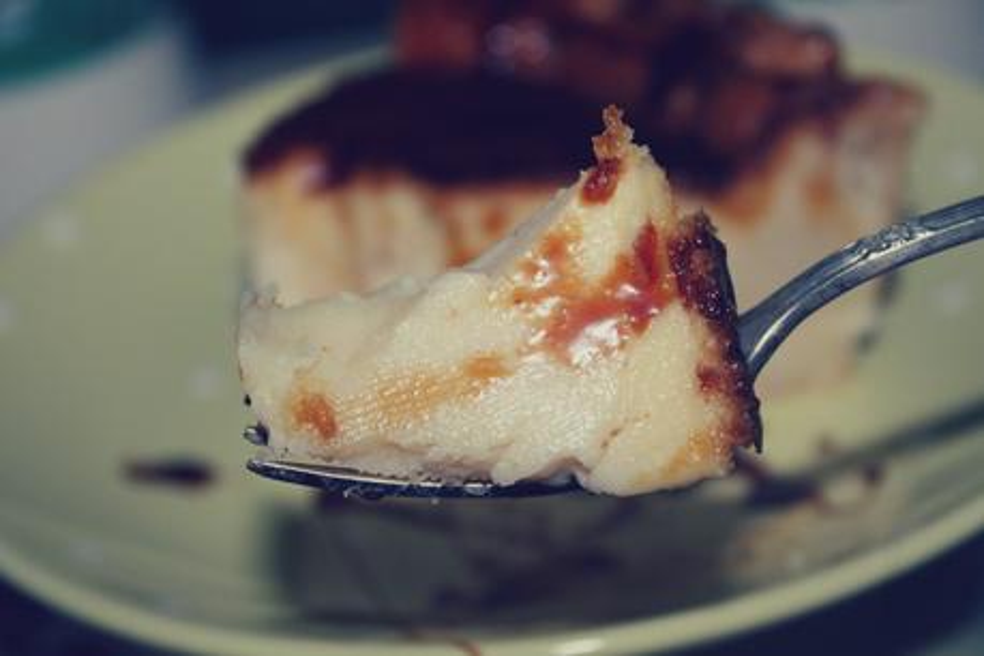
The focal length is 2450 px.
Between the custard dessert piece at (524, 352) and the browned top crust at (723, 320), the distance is 0.8 in.
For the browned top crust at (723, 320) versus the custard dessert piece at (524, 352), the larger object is the custard dessert piece.
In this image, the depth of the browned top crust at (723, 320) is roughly 10.1 in.
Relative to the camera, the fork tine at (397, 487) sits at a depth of 10.1 in.
